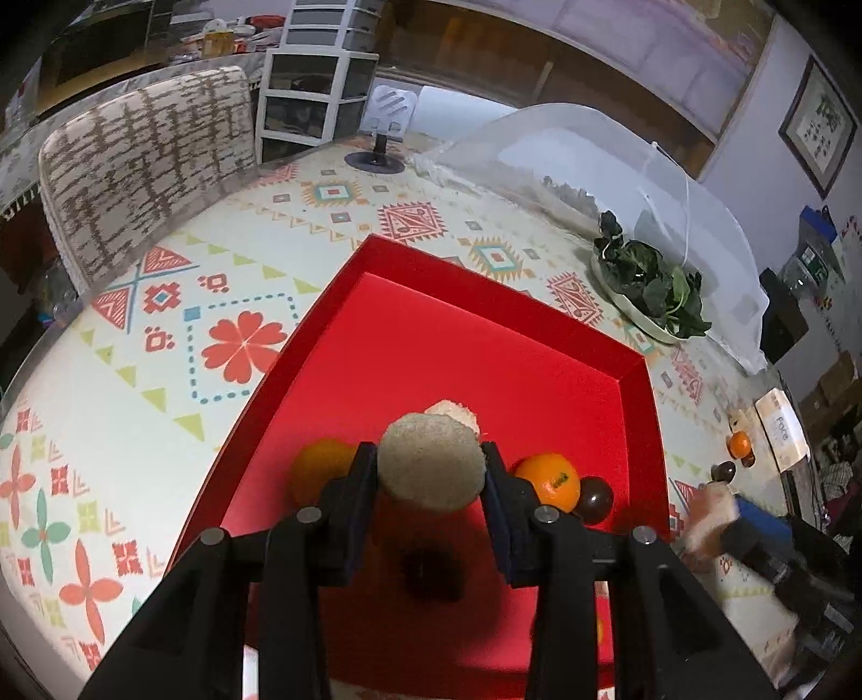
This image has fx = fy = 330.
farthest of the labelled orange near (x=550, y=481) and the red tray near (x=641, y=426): the red tray
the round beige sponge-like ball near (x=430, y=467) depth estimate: 9.6 centimeters
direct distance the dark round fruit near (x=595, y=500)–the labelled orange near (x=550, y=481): 3.8 centimeters
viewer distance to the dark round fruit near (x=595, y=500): 15.3 centimeters
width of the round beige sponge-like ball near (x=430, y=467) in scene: 3.3 centimeters
